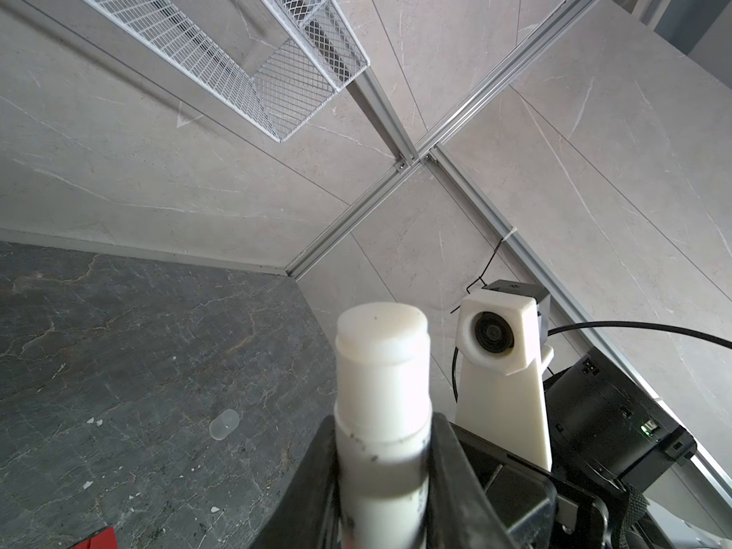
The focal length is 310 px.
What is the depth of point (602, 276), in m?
0.61
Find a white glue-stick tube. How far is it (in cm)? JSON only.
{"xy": [384, 345], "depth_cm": 6.5}
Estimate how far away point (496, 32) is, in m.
0.61
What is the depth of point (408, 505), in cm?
7.0
